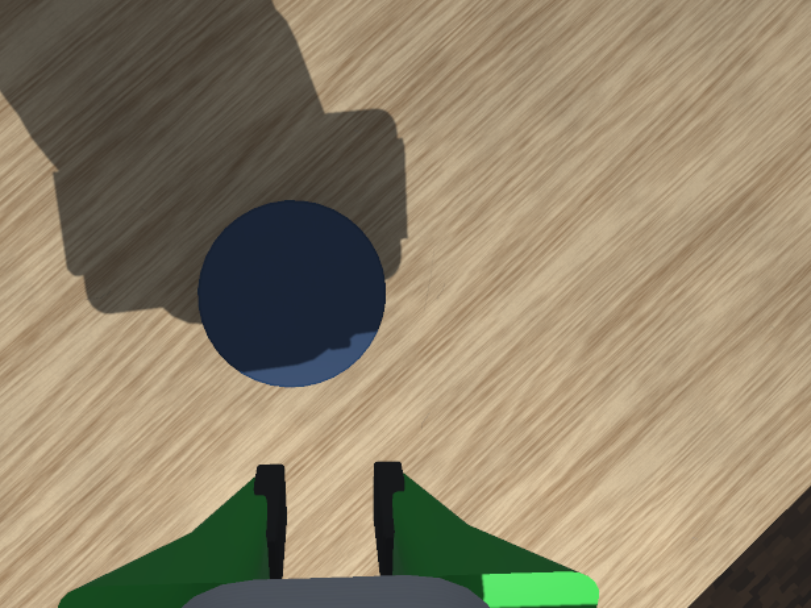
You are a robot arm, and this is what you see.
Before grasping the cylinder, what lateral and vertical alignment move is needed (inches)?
0.4 inches left and 1.1 inches up in the end effector's frame.

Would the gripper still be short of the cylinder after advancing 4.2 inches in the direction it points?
No

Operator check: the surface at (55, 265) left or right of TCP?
Left, that's it.

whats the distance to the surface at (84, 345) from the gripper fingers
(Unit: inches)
It's 3.9 inches.

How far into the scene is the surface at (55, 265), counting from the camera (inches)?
I'd say 7.2 inches.

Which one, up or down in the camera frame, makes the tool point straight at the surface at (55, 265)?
Nudge it up.

